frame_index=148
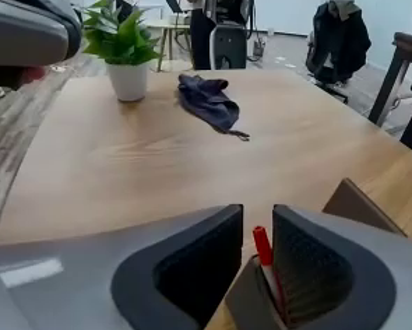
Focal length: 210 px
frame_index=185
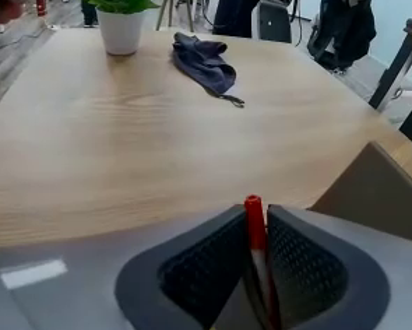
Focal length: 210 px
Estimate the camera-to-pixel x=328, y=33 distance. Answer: ~1389 mm
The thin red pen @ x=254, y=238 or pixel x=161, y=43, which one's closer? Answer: the thin red pen @ x=254, y=238
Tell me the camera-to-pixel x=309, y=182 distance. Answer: ~259 mm
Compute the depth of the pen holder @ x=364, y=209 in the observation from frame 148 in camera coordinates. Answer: ~106 mm
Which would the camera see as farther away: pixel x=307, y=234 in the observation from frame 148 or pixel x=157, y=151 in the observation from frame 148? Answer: pixel x=157, y=151 in the observation from frame 148
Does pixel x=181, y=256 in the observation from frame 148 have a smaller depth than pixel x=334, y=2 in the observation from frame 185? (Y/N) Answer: Y
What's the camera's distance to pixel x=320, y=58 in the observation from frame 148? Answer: ~1617 mm
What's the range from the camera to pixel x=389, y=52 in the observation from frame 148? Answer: ~2885 mm
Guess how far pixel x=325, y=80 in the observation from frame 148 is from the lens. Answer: ~1732 mm
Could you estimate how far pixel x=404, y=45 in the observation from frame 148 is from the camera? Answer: ~345 mm
